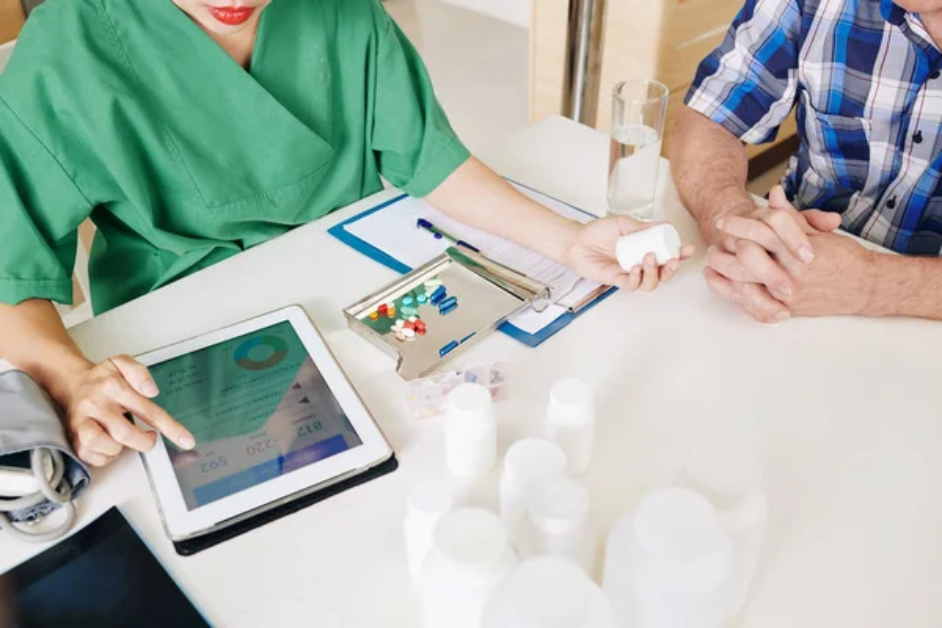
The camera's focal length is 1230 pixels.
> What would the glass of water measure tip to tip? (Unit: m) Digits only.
0.14
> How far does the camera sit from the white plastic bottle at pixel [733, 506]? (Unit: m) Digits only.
0.87
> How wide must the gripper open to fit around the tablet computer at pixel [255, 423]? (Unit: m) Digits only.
0.18
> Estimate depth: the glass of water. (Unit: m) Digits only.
1.26
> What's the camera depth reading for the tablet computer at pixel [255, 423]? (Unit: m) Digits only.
1.03
